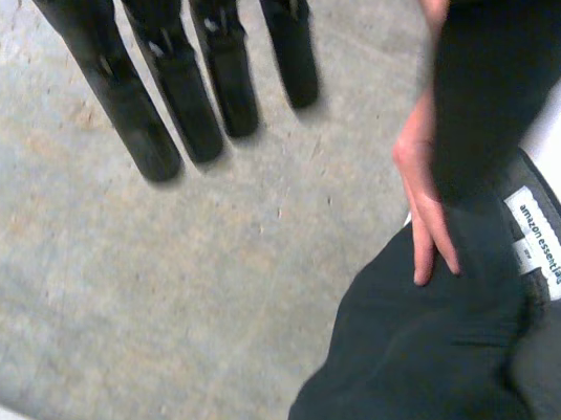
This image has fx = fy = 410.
Input: Work out whether pixel x=374, y=311 or pixel x=160, y=216 is the more distant one.
[1] pixel x=374, y=311
[2] pixel x=160, y=216
Output: [2] pixel x=160, y=216
Input: Which one is closer to the lens, pixel x=325, y=368 or pixel x=371, y=252, in this image?
[1] pixel x=325, y=368
[2] pixel x=371, y=252
Output: [1] pixel x=325, y=368
Input: Please tell me the depth of pixel x=60, y=138 as seen from the camera.
[1] 0.478 m
[2] 0.301 m
Output: [1] 0.478 m
Input: How far does pixel x=48, y=112 lie from the point of view of this shot?
[1] 0.738 m
[2] 0.479 m
[3] 1.136 m
Output: [2] 0.479 m
Input: please estimate depth for pixel x=253, y=210
[1] 0.503 m
[2] 0.282 m
Output: [1] 0.503 m
